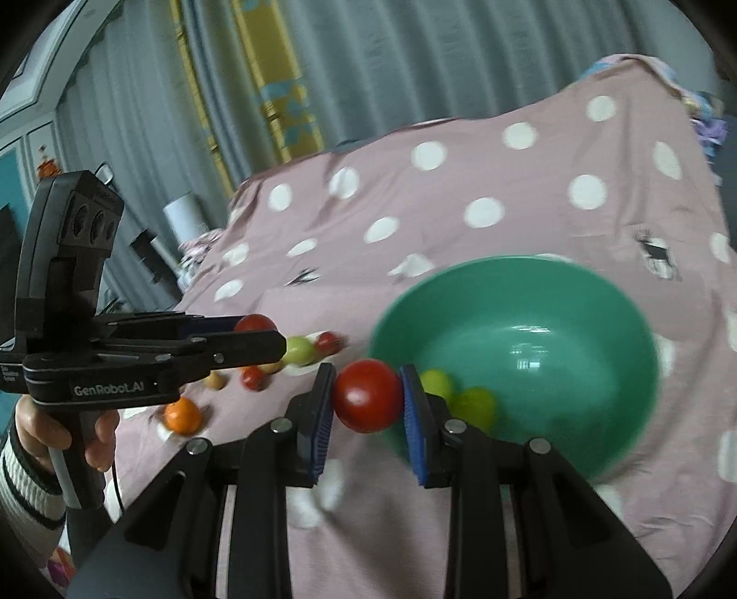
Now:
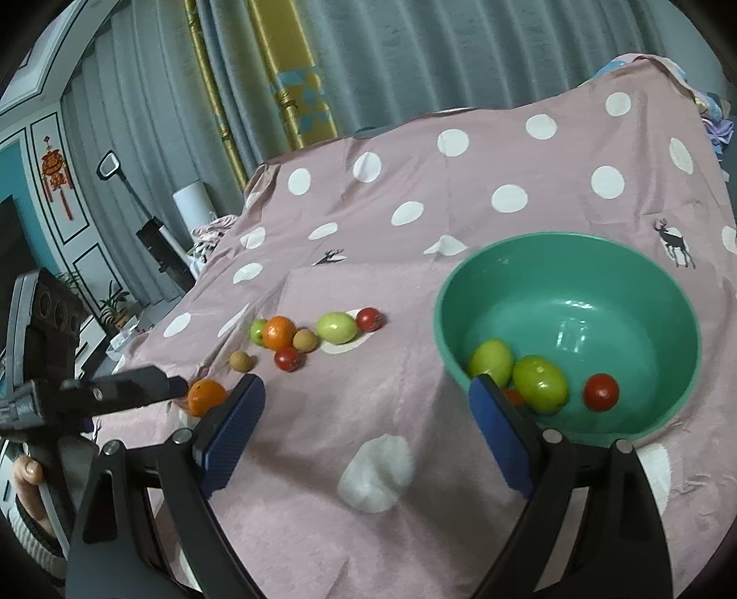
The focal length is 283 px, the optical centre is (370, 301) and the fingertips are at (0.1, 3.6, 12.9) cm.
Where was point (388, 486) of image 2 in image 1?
[316, 505]
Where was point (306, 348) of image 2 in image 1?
[270, 370]
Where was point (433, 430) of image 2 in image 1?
[365, 455]
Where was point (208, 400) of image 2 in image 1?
[182, 416]
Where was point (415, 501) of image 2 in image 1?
[339, 521]
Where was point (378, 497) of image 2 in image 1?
[309, 513]
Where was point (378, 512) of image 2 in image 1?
[306, 527]
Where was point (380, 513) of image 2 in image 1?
[308, 529]
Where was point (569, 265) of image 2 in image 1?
[526, 288]
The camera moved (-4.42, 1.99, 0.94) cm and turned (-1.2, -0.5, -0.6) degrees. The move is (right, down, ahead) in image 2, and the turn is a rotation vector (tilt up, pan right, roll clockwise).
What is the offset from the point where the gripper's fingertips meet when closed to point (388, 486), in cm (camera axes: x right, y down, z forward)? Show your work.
In image 1: (316, 505)
Lens distortion: too large to triangulate
Depth ≈ 13.6 cm
Right of the camera ≈ 1.0 cm
Down from the camera ≈ 10.5 cm
From the fingertips = (right, down, depth) - fingertips = (1.0, 10.5, 13.6) - (0.1, 3.6, 12.9) = (0.9, 6.9, 0.7) cm
Between the fingers? no
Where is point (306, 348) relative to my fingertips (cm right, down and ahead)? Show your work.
In image 1: (270, 370)
Lens distortion: too large to triangulate
Depth ≈ 30.7 cm
Right of the camera ≈ -7.2 cm
Down from the camera ≈ 5.3 cm
From the fingertips = (right, down, depth) - fingertips = (-7.2, 5.3, 30.7) - (0.1, 3.6, 12.9) = (-7.3, 1.7, 17.8) cm
Between the fingers? no
